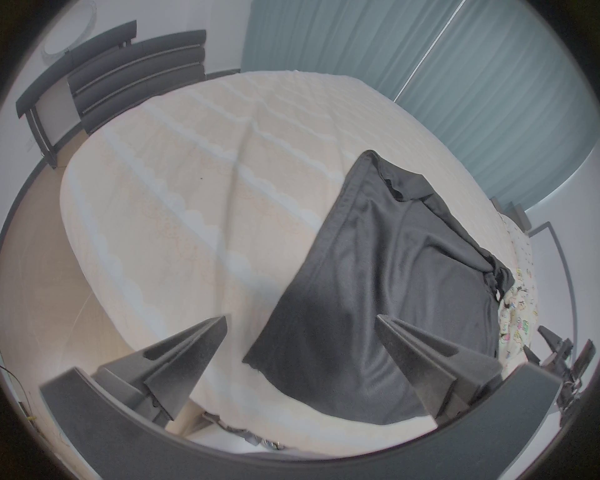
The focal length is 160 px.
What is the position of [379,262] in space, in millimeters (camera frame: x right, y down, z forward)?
(80, 23, 152)

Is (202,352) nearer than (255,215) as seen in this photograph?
Yes

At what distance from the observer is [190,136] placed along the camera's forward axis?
0.157 metres

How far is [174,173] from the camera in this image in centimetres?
13.1

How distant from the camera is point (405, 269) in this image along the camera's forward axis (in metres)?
0.164

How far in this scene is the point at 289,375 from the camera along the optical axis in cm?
9.3

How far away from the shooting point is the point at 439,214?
24.4 cm

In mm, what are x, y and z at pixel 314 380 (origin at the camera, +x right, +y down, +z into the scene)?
(11, 102, 94)

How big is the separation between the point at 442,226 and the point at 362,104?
46.6 centimetres

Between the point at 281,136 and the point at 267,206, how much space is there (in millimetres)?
123

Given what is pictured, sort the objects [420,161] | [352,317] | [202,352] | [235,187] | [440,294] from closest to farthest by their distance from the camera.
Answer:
[202,352] → [352,317] → [235,187] → [440,294] → [420,161]

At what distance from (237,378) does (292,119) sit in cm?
32.9

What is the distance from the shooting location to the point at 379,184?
8.47 inches

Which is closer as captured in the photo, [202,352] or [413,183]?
[202,352]

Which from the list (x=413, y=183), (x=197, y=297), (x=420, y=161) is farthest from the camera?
(x=420, y=161)

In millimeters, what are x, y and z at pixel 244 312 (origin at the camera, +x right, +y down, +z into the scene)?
(-38, 51, 105)

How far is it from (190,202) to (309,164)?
139mm

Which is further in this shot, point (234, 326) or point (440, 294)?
point (440, 294)

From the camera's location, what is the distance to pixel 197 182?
0.442 ft

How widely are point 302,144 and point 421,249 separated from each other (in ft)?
0.708

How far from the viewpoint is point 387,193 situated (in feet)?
0.697

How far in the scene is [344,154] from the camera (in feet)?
0.734

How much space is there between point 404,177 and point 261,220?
25.3 cm
